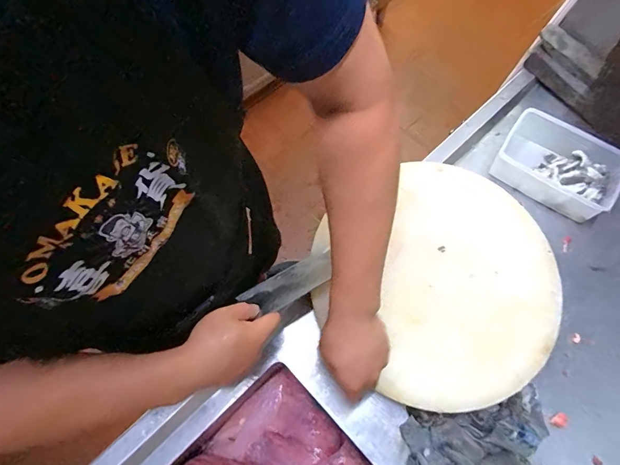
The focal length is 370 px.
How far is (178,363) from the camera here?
1.327 ft

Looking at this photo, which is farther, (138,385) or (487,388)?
(487,388)

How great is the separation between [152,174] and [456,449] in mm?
488

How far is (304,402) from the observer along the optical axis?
0.629 metres

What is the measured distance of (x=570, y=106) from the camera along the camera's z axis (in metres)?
0.726

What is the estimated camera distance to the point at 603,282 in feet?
1.968

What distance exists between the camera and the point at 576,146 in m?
0.657

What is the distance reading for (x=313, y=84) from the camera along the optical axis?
334mm

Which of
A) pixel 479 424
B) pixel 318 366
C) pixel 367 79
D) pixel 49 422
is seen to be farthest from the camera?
pixel 318 366

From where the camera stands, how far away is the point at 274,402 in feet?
2.094

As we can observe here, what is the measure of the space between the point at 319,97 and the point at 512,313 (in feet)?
1.433

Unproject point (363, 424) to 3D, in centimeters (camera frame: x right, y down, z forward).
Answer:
(8.0, 28.2, 53.8)

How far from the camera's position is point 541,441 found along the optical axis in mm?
513

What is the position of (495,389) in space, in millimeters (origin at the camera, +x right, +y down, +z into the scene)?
(263, 221, 506)

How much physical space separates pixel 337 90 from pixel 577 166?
56.4 centimetres

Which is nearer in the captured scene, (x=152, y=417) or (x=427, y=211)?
(x=152, y=417)

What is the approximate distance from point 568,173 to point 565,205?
65mm

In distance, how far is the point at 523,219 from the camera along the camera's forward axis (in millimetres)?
587

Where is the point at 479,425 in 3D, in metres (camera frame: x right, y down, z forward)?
(0.235, 0.265, 0.494)

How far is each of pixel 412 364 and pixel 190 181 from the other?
0.403 meters

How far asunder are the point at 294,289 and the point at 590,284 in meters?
0.506

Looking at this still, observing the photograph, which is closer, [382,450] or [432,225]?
[382,450]

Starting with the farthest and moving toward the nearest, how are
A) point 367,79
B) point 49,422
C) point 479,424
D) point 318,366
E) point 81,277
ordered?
point 318,366
point 479,424
point 49,422
point 367,79
point 81,277
